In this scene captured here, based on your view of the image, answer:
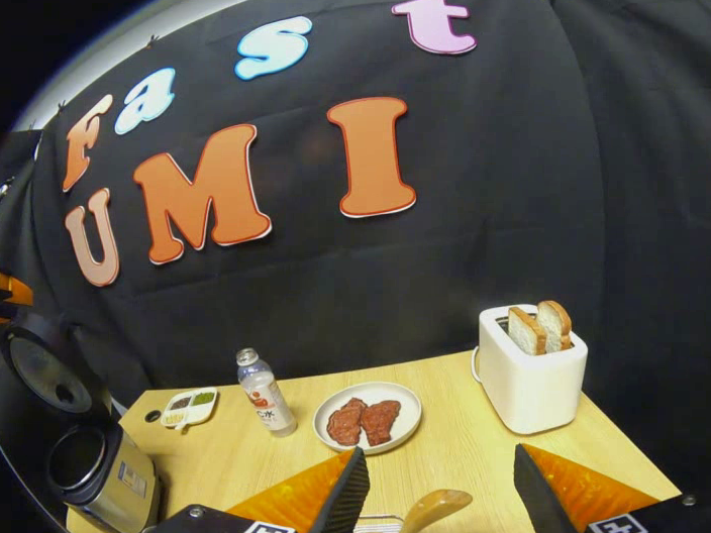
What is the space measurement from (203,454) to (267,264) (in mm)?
472

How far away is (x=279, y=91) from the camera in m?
0.619

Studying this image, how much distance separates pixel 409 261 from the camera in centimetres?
69.1

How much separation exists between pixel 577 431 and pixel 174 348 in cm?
96.1

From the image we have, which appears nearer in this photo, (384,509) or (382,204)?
(384,509)

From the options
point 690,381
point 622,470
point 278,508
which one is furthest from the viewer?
point 690,381

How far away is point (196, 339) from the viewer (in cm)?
77.9

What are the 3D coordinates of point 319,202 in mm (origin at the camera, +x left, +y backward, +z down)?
(79, -674, -152)

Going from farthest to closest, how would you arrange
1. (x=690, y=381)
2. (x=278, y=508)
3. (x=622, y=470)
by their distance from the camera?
(x=690, y=381) → (x=622, y=470) → (x=278, y=508)

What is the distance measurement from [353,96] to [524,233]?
512 millimetres

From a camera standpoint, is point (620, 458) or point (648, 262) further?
point (648, 262)

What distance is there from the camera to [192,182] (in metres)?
0.673

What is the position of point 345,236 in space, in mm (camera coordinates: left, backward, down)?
(22, -688, -71)

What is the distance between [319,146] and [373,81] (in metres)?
0.202

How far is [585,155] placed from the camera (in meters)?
0.595

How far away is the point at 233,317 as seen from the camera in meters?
0.755

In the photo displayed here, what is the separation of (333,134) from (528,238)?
499 mm

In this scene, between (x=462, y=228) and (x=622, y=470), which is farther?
(x=462, y=228)

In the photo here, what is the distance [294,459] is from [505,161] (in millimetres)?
773

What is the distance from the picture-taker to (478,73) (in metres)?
0.581

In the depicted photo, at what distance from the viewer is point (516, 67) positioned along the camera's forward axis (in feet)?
1.861

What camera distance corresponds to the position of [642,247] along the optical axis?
0.509 m

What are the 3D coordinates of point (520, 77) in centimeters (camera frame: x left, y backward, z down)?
(-33.7, -57.2, -52.6)
